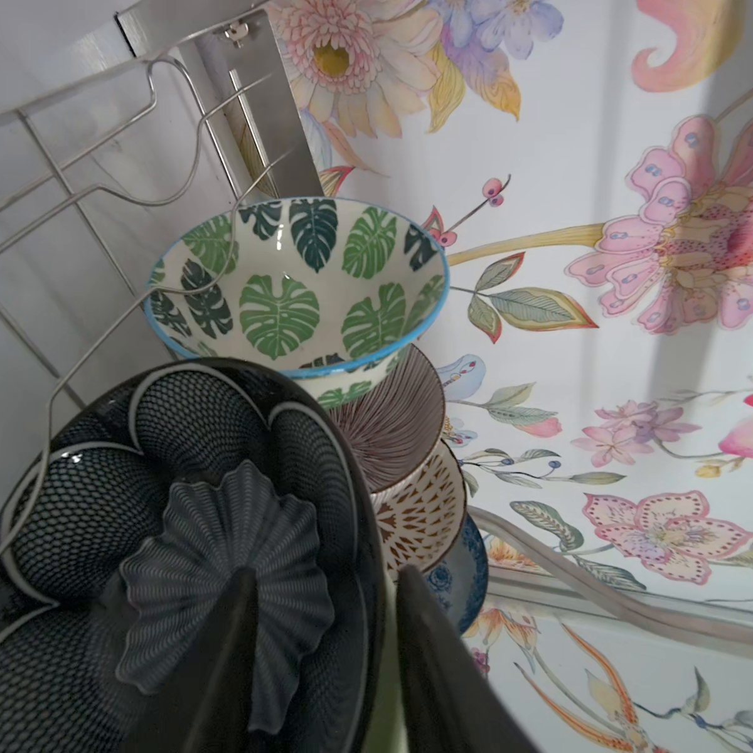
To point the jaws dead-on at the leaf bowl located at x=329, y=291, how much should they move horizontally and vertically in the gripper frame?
Go 0.5 centimeters right and 2.1 centimeters up.

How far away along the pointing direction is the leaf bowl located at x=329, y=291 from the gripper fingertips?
14.0 centimeters more.

